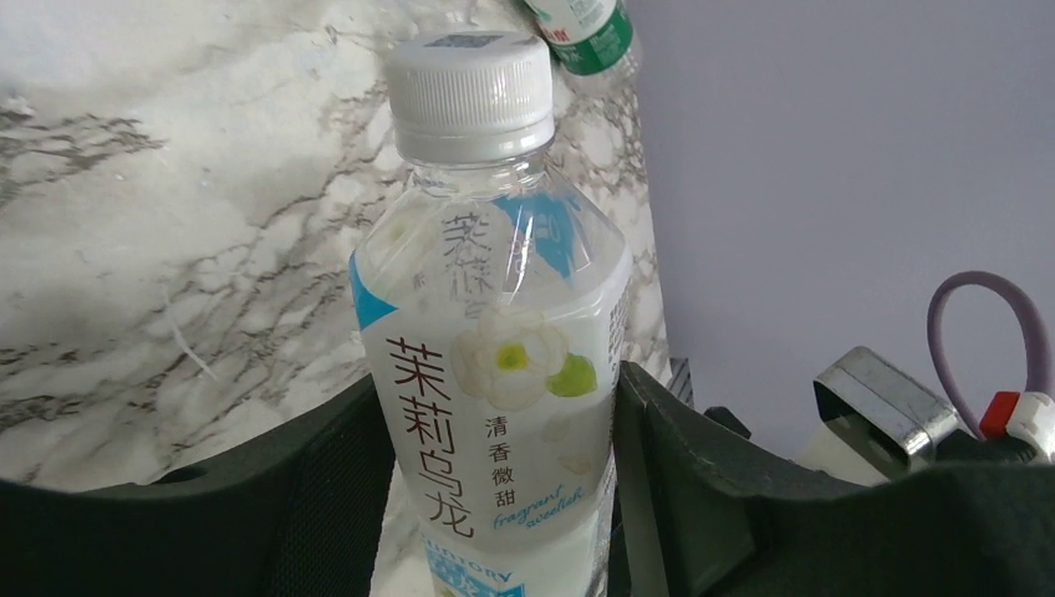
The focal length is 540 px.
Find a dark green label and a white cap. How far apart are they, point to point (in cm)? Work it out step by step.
Dark green label: at (587, 56), depth ≈ 42.7 cm
White cap: at (470, 80), depth ≈ 8.9 cm
Offset across the image ≈ 16.9 cm
Depth offset = 42.7 − 8.9 = 33.8 cm
Straight-line distance = √(offset across the image² + depth offset²) = √(16.9² + 33.8²) = 37.8 cm
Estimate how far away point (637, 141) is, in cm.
63.8
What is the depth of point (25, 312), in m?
0.157
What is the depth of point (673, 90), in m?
0.656
